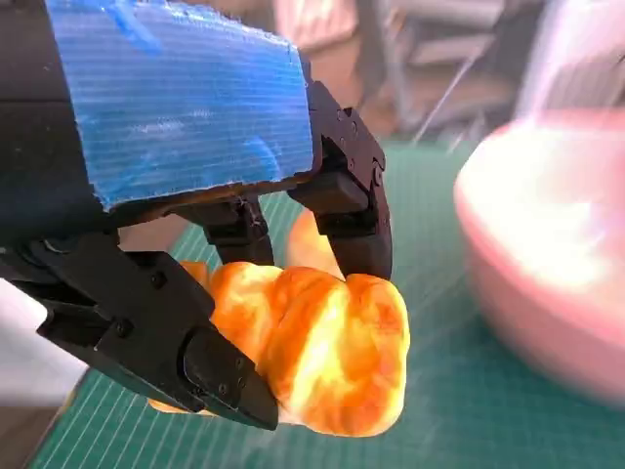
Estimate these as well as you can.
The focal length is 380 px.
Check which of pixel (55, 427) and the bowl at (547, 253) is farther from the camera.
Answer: My answer is the bowl at (547, 253).
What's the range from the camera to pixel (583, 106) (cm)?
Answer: Looks like 132.7 centimeters.
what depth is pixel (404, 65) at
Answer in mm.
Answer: It's 1144 millimeters away.
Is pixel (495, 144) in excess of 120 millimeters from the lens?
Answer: yes
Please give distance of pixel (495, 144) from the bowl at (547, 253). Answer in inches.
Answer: Around 3.9 inches, point to point.
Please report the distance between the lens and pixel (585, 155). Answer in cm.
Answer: Roughly 26.8 centimeters from the viewpoint.
